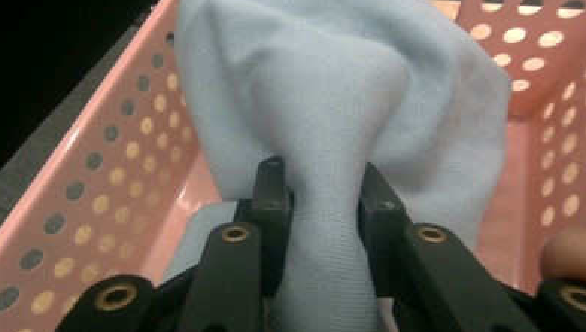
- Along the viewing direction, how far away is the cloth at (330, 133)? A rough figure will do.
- Its depth is about 8 centimeters.
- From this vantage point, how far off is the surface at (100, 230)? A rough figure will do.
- I'd say 15 centimeters.
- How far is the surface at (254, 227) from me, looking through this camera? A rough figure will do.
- About 7 centimeters.
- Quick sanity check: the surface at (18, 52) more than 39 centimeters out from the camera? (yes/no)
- yes
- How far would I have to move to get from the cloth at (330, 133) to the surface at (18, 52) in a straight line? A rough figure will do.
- About 113 centimeters apart.
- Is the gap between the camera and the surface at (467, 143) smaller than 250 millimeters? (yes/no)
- yes
